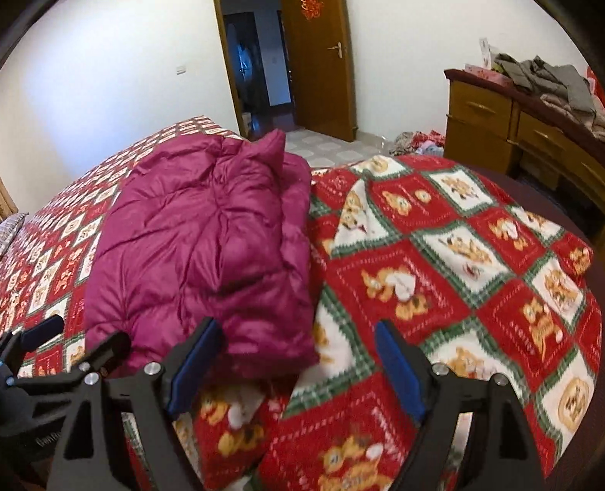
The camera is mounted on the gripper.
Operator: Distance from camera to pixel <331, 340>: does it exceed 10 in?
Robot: no
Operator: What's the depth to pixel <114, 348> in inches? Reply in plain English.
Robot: Its depth is about 3.6 in.
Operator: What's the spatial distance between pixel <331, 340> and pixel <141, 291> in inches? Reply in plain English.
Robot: That's roughly 5.2 in.
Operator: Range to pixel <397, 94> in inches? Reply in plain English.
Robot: Roughly 54.6 in.
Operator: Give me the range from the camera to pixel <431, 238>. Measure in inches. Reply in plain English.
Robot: Around 8.3 in.
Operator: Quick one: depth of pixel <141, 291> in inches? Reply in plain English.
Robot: Roughly 4.9 in from the viewpoint.
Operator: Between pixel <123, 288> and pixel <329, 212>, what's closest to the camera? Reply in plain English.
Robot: Pixel <123, 288>, I think.
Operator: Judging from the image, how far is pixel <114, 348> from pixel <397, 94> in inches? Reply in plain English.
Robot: ~76.2 in
